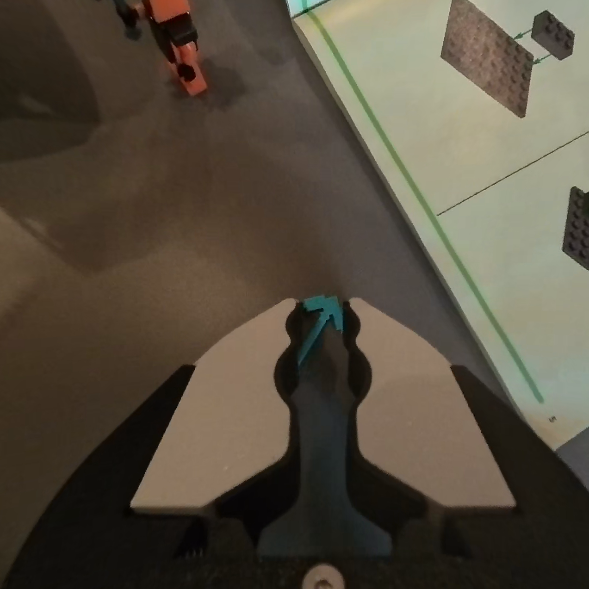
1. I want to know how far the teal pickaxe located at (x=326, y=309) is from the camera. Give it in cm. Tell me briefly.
Close to 14.4 cm.
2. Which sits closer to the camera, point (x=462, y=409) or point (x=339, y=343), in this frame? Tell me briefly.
Pretty sure it's point (x=462, y=409).
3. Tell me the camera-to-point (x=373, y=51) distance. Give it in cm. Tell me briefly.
Looks like 15.9 cm.
